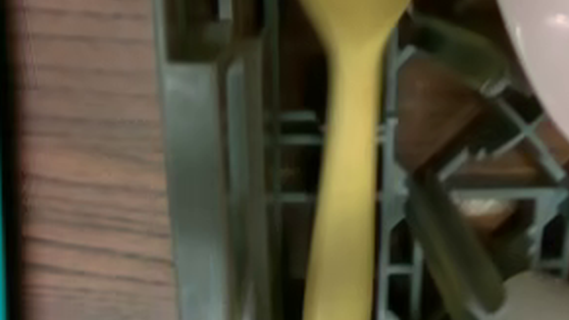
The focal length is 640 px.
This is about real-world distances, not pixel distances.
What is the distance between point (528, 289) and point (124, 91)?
0.448 feet

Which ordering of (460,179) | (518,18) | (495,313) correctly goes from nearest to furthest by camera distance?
(518,18) → (495,313) → (460,179)

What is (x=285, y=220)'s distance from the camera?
0.684 feet

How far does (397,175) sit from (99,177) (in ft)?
0.319

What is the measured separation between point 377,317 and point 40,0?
0.144 m

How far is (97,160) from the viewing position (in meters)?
0.218

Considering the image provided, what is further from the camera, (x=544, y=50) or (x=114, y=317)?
(x=114, y=317)

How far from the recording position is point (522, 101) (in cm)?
18.0

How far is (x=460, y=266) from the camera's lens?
0.159 metres

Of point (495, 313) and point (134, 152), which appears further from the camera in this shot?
point (134, 152)

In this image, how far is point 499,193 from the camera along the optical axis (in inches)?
7.83

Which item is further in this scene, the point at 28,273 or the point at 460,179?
the point at 28,273

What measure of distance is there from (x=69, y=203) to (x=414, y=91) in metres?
0.119

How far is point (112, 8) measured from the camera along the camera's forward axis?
20.5cm

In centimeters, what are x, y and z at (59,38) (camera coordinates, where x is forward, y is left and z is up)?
(20.8, 6.6, 3.6)

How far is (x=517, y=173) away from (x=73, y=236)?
0.150m

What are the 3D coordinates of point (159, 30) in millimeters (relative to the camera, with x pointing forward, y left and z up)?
(104, 19, 20)

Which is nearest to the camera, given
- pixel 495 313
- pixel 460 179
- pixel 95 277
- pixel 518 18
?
pixel 518 18

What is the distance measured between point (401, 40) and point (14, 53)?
0.383ft

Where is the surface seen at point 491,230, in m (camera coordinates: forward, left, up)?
(0.210, -0.071, -0.024)

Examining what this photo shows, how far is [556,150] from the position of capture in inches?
7.75

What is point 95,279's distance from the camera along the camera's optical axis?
0.231 metres

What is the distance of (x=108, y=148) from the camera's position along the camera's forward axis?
8.55 inches
